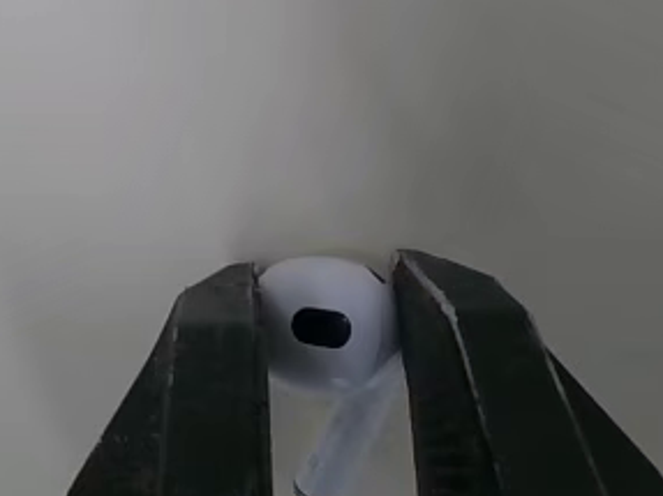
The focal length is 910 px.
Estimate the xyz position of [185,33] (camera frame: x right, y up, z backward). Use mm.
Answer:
(-16, 23, -94)

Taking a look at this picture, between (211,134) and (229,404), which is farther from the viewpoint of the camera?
(211,134)

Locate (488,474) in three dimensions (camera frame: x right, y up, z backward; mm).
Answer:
(11, -16, -67)

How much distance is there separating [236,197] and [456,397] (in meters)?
0.04

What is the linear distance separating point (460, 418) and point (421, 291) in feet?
0.06

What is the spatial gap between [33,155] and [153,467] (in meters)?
0.05

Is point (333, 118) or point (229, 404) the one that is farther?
point (333, 118)

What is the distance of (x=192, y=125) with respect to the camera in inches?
3.86

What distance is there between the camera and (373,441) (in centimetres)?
11.1

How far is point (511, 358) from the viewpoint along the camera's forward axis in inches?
2.97

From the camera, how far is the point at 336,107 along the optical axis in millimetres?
98

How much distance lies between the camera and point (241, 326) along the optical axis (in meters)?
0.08

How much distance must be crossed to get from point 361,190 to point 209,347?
0.03 metres

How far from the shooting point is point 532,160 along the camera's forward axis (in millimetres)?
101

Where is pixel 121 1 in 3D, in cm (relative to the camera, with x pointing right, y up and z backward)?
(-2.2, 2.6, -9.2)

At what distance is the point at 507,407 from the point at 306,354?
0.03m

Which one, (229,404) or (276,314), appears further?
(276,314)

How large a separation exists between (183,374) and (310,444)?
1.60 inches

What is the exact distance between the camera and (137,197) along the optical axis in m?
0.10

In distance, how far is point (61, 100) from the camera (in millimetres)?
97

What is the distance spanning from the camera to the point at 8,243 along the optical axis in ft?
0.34
